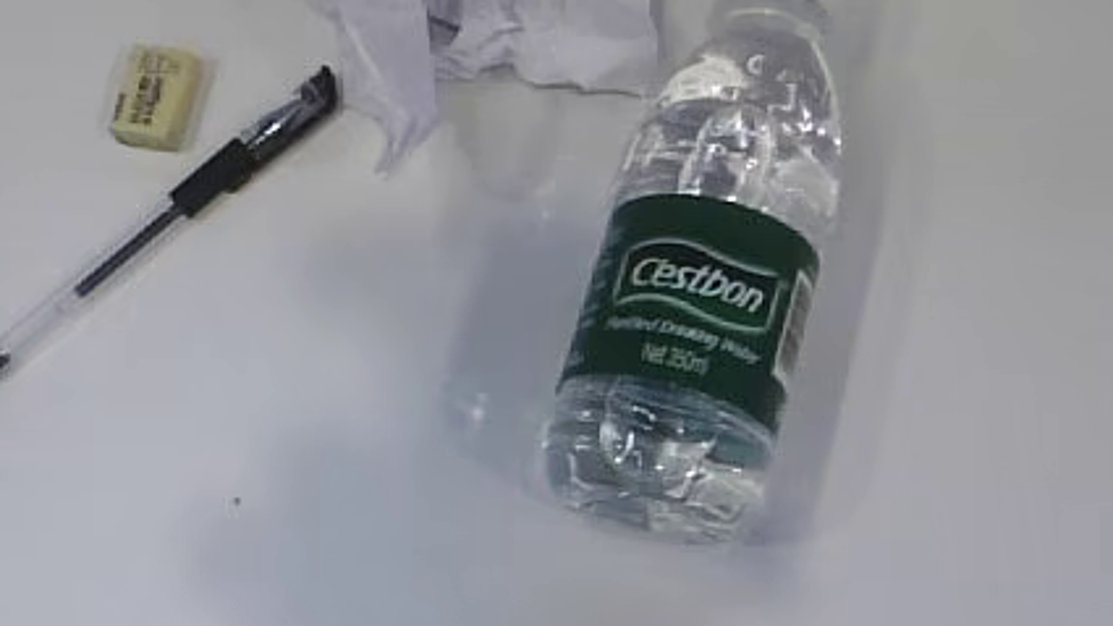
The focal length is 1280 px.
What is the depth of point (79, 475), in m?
0.41
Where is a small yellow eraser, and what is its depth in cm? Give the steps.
Position in the image: (153, 95)
Edge pixels: (147, 148), (171, 49)
Span in the image = sqrt((171 - 147)^2 + (148 - 49)^2) = 102 px
True span: about 3.5 cm
Depth = focal length * true span / span in the image = 1280 * 3.5 / 102 = 43.9 cm
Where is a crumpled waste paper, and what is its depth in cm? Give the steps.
Position in the image: (470, 1)
Edge pixels: (336, 40), (658, 40)
Span in the image = 658 - 336 = 322 px
True span: about 10.1 cm
Depth = focal length * true span / span in the image = 1280 * 10.1 / 322 = 40.1 cm
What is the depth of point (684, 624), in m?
0.37
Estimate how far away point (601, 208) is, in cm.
40.7
